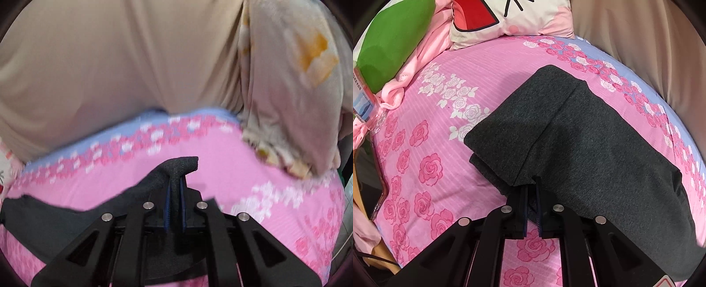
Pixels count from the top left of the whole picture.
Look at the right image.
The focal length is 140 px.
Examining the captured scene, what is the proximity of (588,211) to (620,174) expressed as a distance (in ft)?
0.190

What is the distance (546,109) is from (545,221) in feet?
0.311

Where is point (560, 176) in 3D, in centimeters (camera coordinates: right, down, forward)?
(2.7, 2.6, 12.0)

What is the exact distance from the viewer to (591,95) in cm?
14.4

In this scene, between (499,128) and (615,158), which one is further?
(615,158)

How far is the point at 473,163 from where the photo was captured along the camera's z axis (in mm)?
124

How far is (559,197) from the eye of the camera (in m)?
0.116

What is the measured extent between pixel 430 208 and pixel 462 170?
0.061m

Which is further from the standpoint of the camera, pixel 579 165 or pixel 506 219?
pixel 579 165

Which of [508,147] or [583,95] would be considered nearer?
[508,147]

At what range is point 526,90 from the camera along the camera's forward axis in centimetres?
13.0

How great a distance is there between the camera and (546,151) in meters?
0.118

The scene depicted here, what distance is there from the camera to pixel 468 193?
122 millimetres

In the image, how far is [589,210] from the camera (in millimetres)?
114

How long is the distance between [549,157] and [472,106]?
122 mm

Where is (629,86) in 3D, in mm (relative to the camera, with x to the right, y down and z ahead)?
(239, -148, 239)

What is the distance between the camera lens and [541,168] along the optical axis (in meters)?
0.115

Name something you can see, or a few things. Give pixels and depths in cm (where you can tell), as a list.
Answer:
- pink rose bedsheet (419, 137): 13.7 cm
- crumpled pink cloth (425, 57)
- green cushion (390, 37)
- cartoon-face pillow (512, 17)
- plastic bottle (361, 103)
